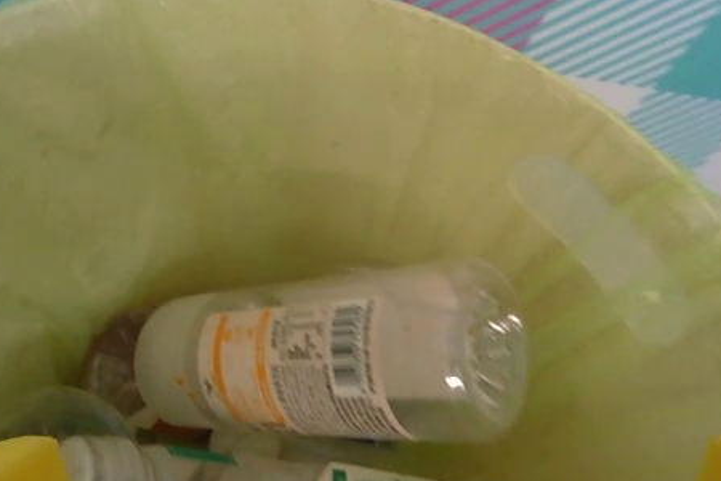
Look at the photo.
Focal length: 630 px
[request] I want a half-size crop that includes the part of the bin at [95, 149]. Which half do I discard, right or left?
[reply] Right
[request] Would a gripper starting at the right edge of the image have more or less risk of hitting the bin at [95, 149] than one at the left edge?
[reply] Less
